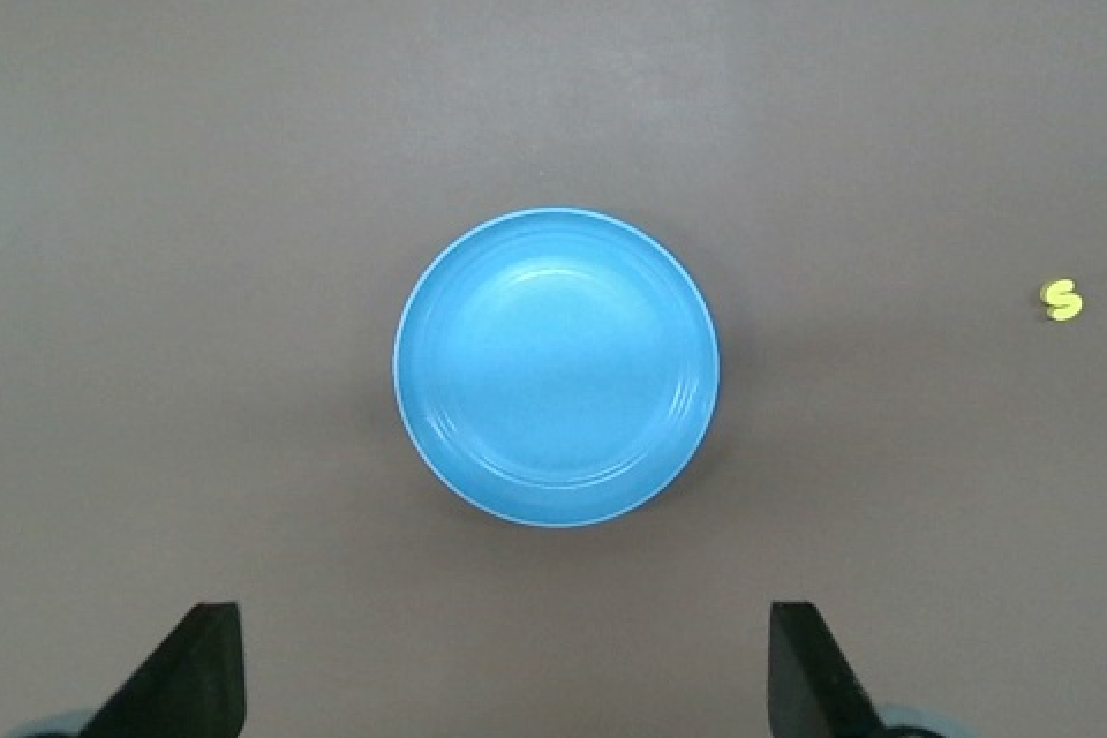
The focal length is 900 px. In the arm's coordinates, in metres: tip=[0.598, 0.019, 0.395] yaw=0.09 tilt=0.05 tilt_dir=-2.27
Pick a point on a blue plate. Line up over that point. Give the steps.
Blue plate: at (559, 367)
Going straight down, the gripper lands at: (572, 305)
Gap right in the picture ≈ -0.010 m
Gap up in the picture ≈ -0.039 m
Picture right, in the arm's axes = (cos(yaw), sin(yaw)) = (cos(0.09), sin(0.09)) = (0.996, 0.090)
Picture up, in the arm's axes = (-sin(yaw), cos(yaw)) = (-0.090, 0.996)
Move = gap right × picture right + gap up × picture up = -0.010 × (0.996, 0.090) + (-0.039) × (-0.090, 0.996) = (-0.006, -0.040) m
New position = tip + move = (0.598, 0.019) + (-0.006, -0.040) = (0.592, -0.021) m
Distance to move = √((-0.006)² + (-0.040)²) = 0.040 m
Lined up before moving (within 0.02 m)? 0.040 ≥ 0.02, so no
